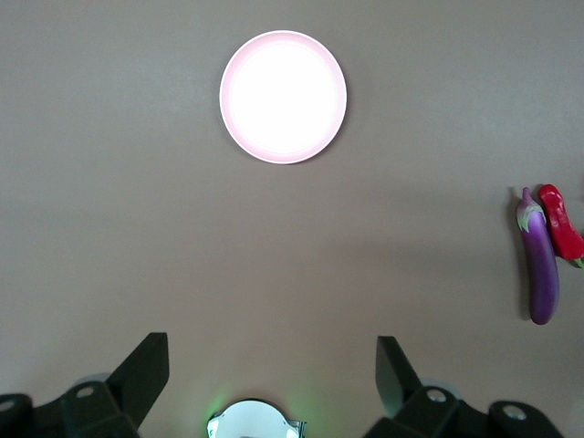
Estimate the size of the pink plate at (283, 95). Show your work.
Real size ≈ 19.7 cm
Edges: (283, 31), (283, 162)
Size in pixels = 162 - 31 = 131 px
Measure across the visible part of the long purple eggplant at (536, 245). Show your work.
Real size ≈ 23.1 cm
Edges: (529, 192), (548, 321)
Size in pixels = sqrt((548 - 529)^2 + (321 - 192)^2) = 130 px
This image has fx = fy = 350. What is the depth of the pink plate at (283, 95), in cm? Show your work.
Depth = focal length * real size / size in pixels = 350 * 19.7 / 131 = 52.6 cm
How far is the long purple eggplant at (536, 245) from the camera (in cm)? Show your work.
Depth = focal length * real size / size in pixels = 350 * 23.1 / 130 = 62.2 cm
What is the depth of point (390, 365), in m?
0.127
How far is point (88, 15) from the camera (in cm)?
55.4
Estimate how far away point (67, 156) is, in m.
0.611
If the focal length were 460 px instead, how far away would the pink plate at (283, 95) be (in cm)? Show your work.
Depth = focal length * real size / size in pixels = 460 * 19.7 / 131 = 69.2 cm
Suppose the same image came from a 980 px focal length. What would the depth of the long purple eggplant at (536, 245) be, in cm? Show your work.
Depth = focal length * real size / size in pixels = 980 * 23.1 / 130 = 174.1 cm
